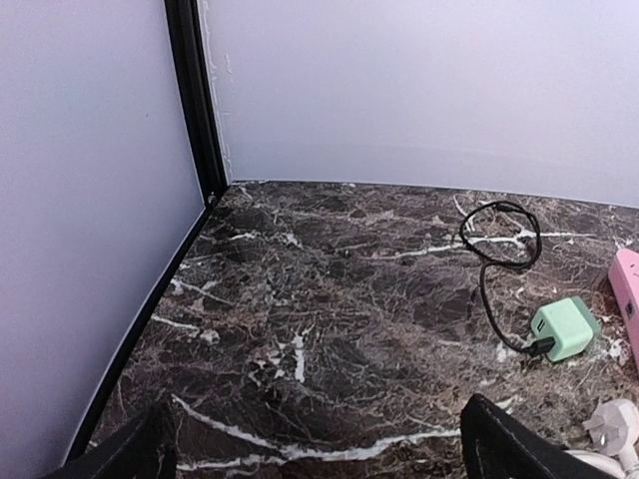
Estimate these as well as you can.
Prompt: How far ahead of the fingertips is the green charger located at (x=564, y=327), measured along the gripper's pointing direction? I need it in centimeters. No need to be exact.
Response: 9

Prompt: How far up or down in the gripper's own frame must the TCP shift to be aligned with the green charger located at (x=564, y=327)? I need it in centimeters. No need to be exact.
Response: down 5

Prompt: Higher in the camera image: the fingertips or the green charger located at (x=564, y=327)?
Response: the green charger located at (x=564, y=327)

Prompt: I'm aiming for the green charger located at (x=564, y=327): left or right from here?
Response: right

